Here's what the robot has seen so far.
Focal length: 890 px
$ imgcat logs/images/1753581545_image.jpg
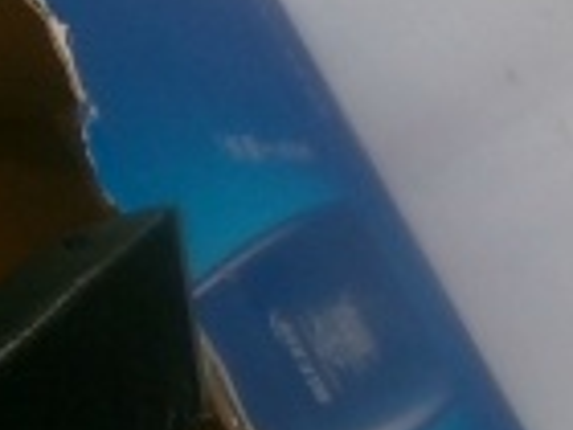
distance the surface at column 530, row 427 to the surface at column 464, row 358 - 1.6 in.
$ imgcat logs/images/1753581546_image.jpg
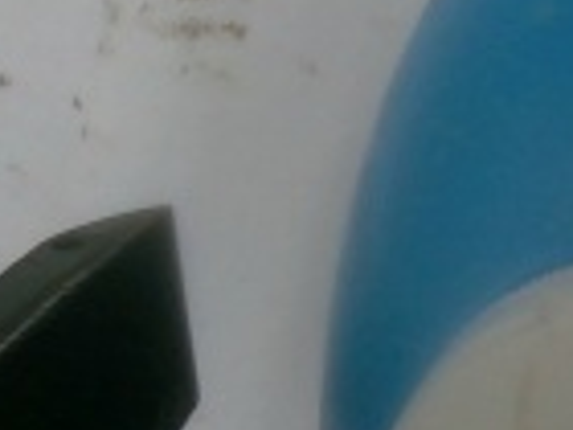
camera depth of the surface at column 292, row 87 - 9.4 in.
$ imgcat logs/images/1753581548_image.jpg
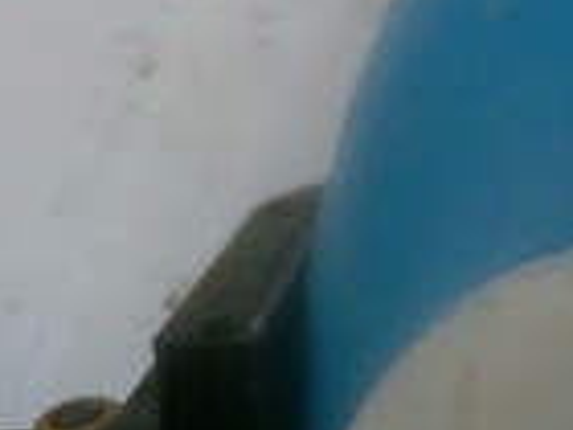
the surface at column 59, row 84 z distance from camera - 12.3 in.
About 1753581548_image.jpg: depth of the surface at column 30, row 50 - 12.4 in.
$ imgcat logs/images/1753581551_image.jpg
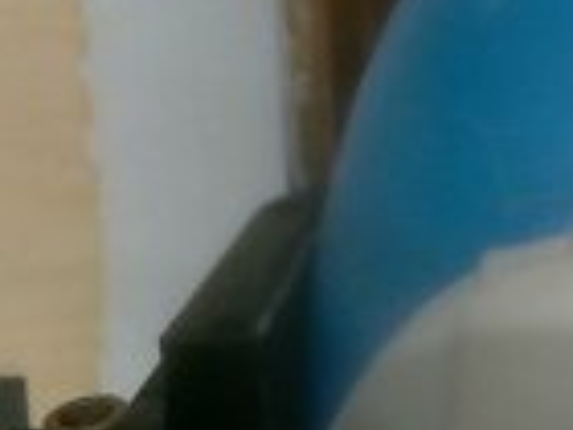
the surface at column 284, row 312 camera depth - 3.2 in.
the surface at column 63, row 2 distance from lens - 13.2 in.
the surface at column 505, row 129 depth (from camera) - 2.7 in.
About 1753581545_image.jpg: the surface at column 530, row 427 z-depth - 11.7 in.
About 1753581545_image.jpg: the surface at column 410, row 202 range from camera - 12.2 in.
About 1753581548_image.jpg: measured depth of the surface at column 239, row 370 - 2.9 in.
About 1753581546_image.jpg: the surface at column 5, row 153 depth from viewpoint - 10.5 in.
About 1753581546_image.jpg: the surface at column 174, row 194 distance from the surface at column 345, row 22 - 2.6 in.
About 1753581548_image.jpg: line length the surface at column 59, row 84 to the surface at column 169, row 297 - 3.0 in.
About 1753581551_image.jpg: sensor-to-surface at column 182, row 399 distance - 3.0 in.
